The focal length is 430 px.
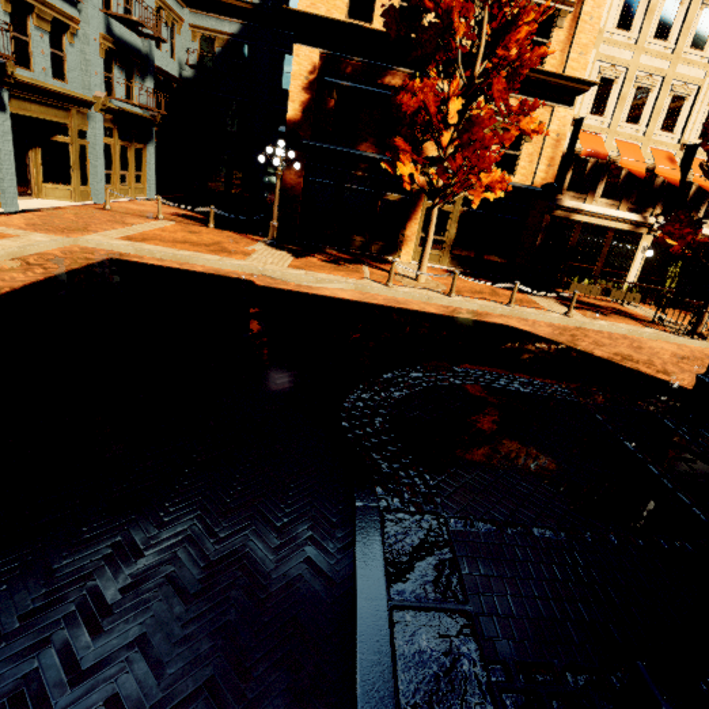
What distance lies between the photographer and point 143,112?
72.5 ft

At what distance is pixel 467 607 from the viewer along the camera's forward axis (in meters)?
3.30

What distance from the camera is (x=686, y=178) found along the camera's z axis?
1673 cm

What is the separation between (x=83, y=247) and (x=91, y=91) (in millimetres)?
9497

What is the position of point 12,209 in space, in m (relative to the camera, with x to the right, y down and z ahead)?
(-10.69, -4.59, 14.44)

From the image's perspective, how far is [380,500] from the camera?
14.1ft

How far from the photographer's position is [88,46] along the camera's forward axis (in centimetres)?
1688

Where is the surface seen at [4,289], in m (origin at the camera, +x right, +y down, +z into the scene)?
(-6.30, -1.19, 8.37)

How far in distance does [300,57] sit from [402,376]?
1426cm

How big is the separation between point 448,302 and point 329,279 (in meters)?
3.66

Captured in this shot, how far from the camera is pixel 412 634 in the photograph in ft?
10.0

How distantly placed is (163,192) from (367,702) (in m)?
29.4

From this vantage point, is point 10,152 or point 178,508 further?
point 10,152

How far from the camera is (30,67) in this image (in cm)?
1473

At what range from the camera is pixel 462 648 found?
3.00 metres

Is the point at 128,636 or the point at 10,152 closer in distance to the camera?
the point at 128,636

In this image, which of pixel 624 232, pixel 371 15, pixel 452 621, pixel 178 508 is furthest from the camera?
pixel 624 232

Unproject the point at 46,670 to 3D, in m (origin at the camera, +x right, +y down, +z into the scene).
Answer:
(-1.79, 1.85, 2.75)

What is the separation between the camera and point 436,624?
3.15m

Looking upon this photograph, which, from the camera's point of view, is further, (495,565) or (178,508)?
(178,508)

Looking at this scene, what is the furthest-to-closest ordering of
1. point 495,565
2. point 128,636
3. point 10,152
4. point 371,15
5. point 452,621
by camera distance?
point 371,15 > point 10,152 > point 495,565 > point 452,621 > point 128,636

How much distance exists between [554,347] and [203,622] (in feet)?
32.8

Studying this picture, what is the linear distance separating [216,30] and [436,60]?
18.5 metres
